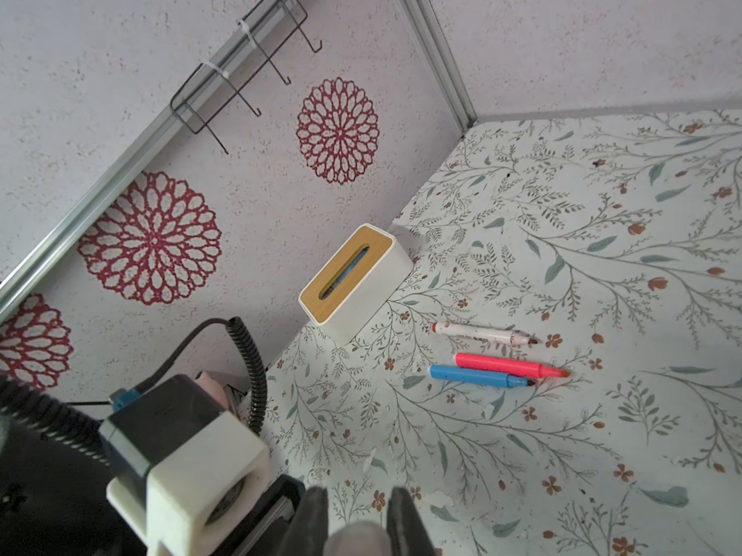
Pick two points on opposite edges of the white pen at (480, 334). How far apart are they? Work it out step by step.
Physical span ≈ 12.6 cm
Endpoints: (431, 328), (537, 341)
Span in the image = √((537 - 431)² + (341 - 328)²) = 107 px
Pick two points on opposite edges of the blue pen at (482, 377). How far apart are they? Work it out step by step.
Physical span ≈ 11.4 cm
Endpoints: (429, 371), (531, 384)
Span in the image = √((531 - 429)² + (384 - 371)²) = 103 px
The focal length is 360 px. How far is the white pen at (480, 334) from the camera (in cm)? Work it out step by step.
Depth = focal length × physical span / span in the image = 360 × 12.6 / 107 = 42.4 cm
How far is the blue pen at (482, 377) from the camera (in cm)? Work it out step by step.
Depth = focal length × physical span / span in the image = 360 × 11.4 / 103 = 39.8 cm
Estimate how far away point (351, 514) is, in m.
0.409
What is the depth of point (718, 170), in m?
0.373
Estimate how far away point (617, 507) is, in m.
0.277
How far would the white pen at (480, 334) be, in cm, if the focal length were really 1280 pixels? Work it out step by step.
Depth = focal length × physical span / span in the image = 1280 × 12.6 / 107 = 150.7 cm
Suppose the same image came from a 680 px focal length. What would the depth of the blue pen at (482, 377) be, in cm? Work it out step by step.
Depth = focal length × physical span / span in the image = 680 × 11.4 / 103 = 75.3 cm
